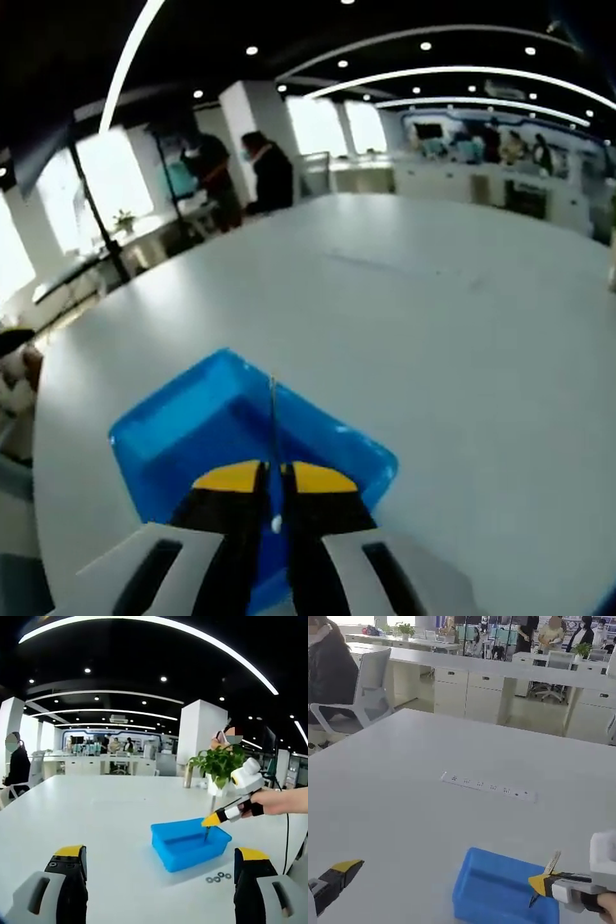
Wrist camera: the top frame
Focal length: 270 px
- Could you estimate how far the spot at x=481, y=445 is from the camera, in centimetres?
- 15.2 centimetres.
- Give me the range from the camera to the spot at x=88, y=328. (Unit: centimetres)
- 45.7 centimetres.
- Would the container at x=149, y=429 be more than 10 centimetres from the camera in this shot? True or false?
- True.
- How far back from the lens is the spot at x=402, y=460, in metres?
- 0.161 metres.
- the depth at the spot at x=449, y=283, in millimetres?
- 348 millimetres.
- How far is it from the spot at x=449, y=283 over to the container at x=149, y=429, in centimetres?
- 39.3 centimetres.
